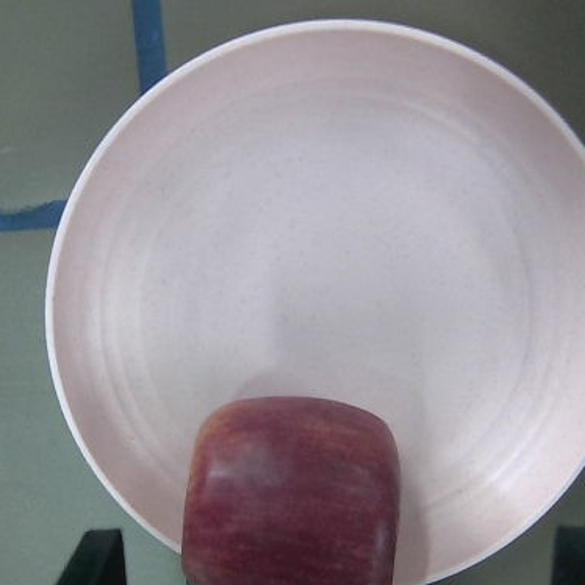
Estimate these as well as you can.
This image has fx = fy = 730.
<question>To get to the apple, what vertical direction in the photo does the plate at pixel (343,211) need to move in?
A) down
B) up</question>
<answer>A)</answer>
<question>Moving 30 mm along the pointing direction, do the gripper's fingertips overshoot the apple?
A) Yes
B) No</question>
<answer>B)</answer>
